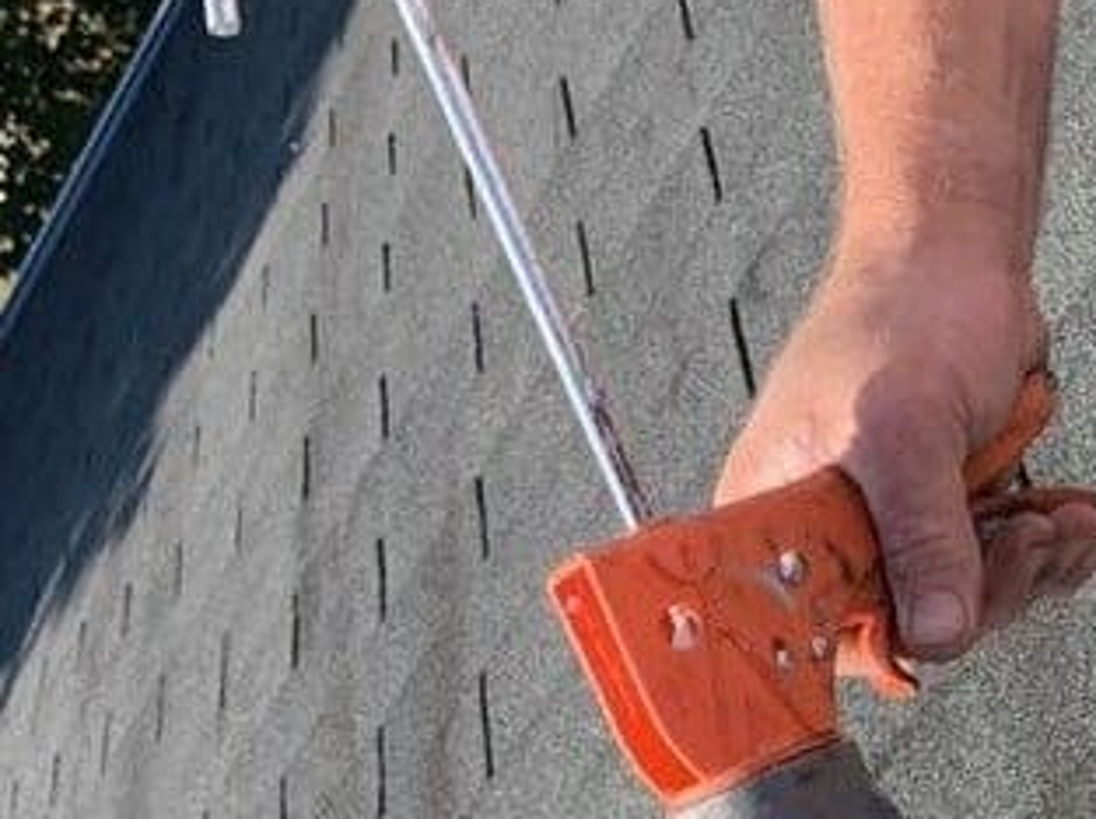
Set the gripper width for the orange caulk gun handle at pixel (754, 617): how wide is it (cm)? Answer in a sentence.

Edge to edge, the orange caulk gun handle at pixel (754, 617) spans 6.6 centimeters.

